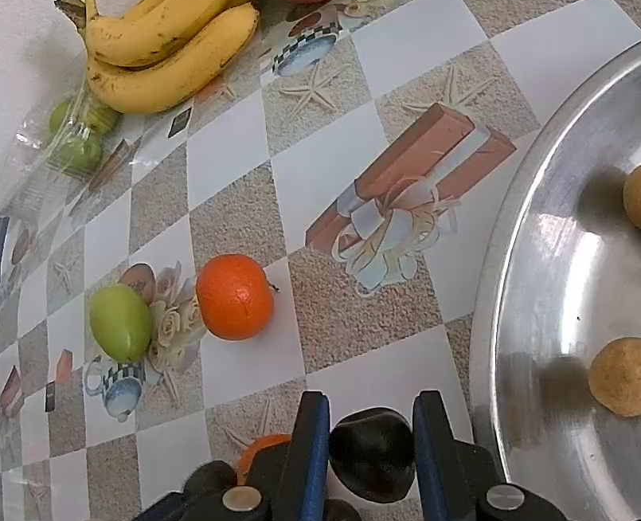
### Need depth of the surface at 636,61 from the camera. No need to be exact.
about 13 centimetres

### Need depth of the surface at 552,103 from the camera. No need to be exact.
about 18 centimetres

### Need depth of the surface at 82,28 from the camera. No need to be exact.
about 36 centimetres

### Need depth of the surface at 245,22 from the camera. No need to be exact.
about 31 centimetres

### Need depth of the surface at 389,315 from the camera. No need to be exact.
about 20 centimetres

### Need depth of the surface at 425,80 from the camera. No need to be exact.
about 22 centimetres

